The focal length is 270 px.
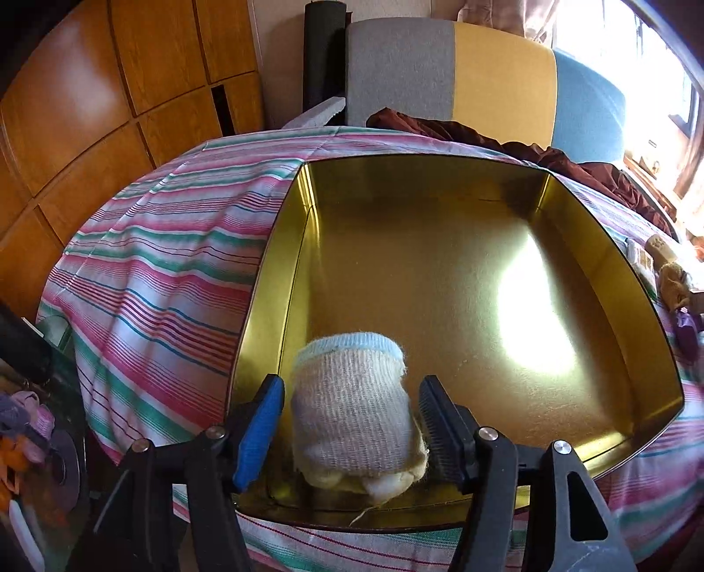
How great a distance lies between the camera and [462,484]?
6.0 cm

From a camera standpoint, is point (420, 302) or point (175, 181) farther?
point (175, 181)

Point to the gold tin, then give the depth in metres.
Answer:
[281,246], 0.183 metres

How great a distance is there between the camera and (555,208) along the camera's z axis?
0.221 metres

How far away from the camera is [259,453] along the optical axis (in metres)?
0.079

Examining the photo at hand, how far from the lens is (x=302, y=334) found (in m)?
0.181

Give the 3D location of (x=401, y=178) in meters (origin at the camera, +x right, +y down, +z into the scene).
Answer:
(0.053, -0.133, 0.254)

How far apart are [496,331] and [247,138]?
1.919ft

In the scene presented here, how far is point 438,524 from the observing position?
0.066 metres

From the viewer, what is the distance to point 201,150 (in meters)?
0.495

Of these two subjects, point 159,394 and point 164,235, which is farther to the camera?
point 164,235

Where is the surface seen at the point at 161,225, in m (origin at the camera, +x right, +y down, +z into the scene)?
(-0.268, -0.117, 0.303)

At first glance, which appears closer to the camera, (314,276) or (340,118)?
(314,276)

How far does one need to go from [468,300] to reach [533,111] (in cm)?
95.0

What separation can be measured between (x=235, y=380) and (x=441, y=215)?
235mm

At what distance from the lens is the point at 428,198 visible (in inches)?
10.54

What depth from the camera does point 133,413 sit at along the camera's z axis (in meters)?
0.143

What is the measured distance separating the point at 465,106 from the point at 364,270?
0.885 meters

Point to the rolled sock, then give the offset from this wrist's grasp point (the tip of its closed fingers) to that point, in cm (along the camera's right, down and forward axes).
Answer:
(352, 409), offset (0.1, 0.6, -2.9)
